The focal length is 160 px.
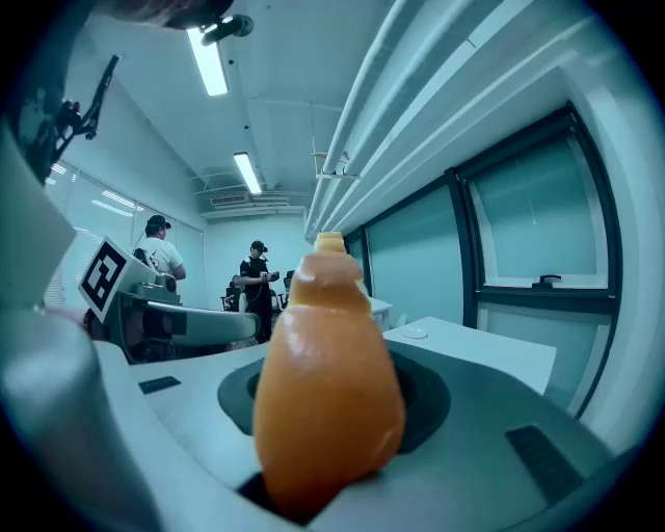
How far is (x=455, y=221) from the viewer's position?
99.6 centimetres

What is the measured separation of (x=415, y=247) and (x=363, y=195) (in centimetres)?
88.8

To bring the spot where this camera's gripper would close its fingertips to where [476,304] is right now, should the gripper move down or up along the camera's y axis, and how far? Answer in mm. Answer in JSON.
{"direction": "down", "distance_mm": 228}

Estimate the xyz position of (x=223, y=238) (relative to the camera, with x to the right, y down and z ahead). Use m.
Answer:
(-2.937, -0.682, 3.662)

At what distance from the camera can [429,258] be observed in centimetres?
130.6

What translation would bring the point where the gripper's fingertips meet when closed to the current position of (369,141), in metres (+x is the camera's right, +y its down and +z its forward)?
(0.248, -0.894, 0.802)

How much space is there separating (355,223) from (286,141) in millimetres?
1831

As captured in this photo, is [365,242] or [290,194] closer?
[365,242]

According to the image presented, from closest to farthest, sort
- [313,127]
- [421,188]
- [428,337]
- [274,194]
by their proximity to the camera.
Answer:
[428,337]
[421,188]
[313,127]
[274,194]

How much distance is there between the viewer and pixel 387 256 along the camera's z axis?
2000mm

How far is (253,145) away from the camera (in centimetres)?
212.5

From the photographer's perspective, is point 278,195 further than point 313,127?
Yes

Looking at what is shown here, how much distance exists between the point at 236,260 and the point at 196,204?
1.761m

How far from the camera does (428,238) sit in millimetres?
1292

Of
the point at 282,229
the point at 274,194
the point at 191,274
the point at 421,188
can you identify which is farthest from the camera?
the point at 282,229

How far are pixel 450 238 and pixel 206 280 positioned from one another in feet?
16.021

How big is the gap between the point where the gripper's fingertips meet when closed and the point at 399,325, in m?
1.957

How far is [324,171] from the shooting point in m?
1.257

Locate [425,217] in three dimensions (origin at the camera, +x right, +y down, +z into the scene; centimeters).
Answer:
(83.7, -42.6, 129.5)

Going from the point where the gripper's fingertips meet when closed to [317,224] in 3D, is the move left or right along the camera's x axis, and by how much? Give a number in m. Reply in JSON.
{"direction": "left", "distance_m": 0.321}

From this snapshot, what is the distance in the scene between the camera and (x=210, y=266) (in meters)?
3.488

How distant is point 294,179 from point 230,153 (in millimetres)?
1510

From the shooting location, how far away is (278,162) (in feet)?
8.799

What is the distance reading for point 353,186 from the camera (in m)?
1.670

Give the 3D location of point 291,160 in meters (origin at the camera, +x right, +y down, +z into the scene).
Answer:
(-0.833, -2.017, 2.685)

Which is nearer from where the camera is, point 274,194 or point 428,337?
point 428,337

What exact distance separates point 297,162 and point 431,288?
10.281 feet
